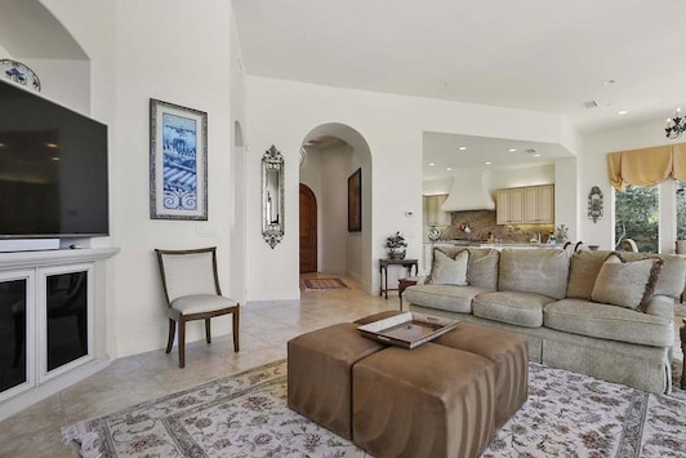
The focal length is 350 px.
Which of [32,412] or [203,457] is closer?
[203,457]

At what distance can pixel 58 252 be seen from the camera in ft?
8.03

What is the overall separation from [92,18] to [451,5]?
322cm

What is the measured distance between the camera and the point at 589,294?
2.86 meters

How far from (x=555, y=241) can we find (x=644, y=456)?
695cm

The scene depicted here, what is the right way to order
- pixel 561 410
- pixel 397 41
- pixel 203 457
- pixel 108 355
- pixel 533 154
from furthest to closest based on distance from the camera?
pixel 533 154 → pixel 397 41 → pixel 108 355 → pixel 561 410 → pixel 203 457

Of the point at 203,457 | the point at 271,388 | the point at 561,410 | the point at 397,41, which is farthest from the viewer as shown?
the point at 397,41

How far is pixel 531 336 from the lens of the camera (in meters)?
2.74

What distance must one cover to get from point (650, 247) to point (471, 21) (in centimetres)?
656

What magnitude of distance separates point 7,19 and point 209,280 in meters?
2.32

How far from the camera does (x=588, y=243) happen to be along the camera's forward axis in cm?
776

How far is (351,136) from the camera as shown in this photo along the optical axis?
6131 mm

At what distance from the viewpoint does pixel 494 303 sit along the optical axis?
292 centimetres

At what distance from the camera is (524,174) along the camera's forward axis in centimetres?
862

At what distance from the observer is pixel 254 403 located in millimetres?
2199

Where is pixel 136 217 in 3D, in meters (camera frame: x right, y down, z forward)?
(-1.77, -0.10, 3.14)

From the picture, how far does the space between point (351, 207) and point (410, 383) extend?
6.01m

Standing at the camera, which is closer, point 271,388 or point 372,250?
point 271,388

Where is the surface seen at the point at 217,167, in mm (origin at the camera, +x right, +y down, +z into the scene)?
(-1261, -625, 3649)

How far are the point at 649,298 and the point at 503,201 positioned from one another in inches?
265

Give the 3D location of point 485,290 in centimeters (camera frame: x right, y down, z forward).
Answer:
(144, 62, 342)

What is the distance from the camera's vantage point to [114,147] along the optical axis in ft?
9.97

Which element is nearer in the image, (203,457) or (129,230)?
(203,457)
